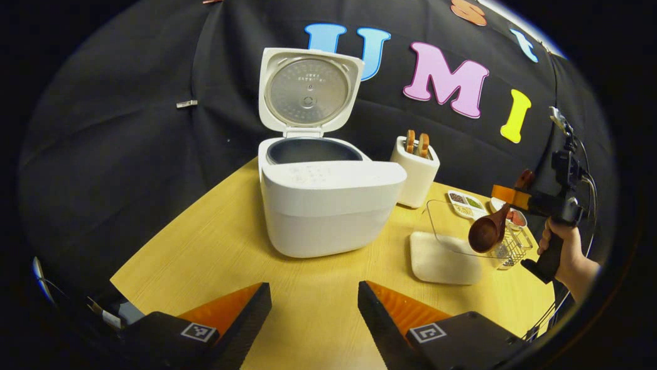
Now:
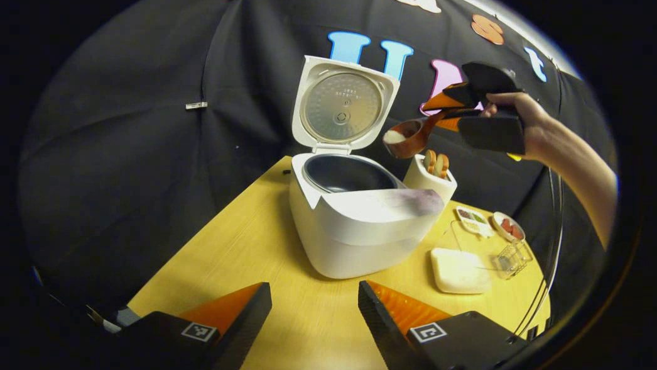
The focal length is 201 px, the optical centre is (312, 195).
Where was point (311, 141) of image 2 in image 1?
[280, 126]
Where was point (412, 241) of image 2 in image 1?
[376, 215]
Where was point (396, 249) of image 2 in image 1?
[356, 223]
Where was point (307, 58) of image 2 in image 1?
[266, 49]
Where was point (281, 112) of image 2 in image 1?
hidden
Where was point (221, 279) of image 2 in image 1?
[188, 258]
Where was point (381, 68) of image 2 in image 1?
[357, 54]
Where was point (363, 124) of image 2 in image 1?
[332, 107]
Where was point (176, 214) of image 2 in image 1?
[172, 206]
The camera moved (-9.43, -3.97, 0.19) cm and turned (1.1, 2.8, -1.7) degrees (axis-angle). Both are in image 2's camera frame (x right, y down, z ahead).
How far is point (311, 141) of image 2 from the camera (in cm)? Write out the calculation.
Same point in image 1: (280, 126)
Lens distortion: too large to triangulate
Depth ≈ 46.6 cm
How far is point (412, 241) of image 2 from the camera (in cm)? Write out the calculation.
Same point in image 1: (376, 215)
Lens distortion: too large to triangulate
Depth ≈ 31.4 cm
